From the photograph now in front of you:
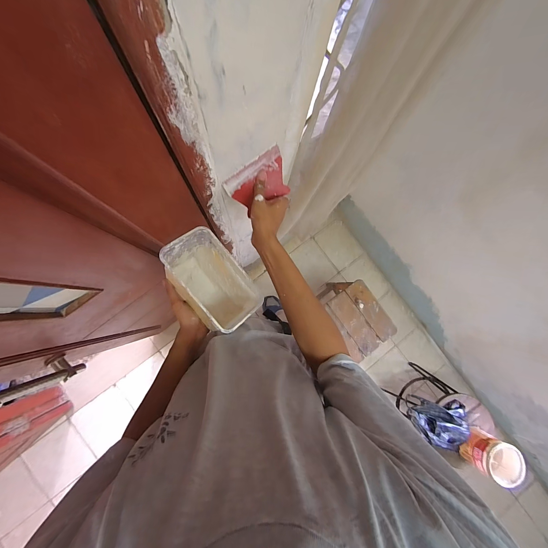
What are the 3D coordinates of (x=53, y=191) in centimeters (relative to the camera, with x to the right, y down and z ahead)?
(-23.5, -8.8, 26.9)

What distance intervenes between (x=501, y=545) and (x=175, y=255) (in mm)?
547

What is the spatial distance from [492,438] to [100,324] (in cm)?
162.7

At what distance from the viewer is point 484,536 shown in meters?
0.197

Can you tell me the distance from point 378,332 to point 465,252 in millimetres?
520

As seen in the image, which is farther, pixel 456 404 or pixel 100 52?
pixel 456 404

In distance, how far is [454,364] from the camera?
1.622 m

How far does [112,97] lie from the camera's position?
215 millimetres

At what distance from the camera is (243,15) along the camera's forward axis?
0.727 ft

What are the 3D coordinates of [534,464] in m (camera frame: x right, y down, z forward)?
(1.703, 1.244, 1.647)

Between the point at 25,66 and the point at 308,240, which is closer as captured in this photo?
the point at 25,66

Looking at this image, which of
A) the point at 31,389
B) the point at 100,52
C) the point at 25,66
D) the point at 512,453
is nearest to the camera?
the point at 25,66

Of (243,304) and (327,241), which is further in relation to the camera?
(327,241)

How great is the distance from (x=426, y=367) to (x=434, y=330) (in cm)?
26.9

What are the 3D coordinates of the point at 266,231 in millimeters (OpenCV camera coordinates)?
(-13, -80, 467)

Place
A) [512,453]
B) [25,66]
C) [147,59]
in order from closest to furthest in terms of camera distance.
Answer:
[25,66], [147,59], [512,453]

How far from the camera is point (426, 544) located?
18.8 cm

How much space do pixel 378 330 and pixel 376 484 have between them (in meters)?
0.993

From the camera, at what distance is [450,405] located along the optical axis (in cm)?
122.1

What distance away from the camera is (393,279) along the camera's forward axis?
5.333ft

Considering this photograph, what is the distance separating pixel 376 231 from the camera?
57.73 inches

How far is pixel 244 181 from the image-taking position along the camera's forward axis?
48.2cm

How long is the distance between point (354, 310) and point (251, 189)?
0.830 m
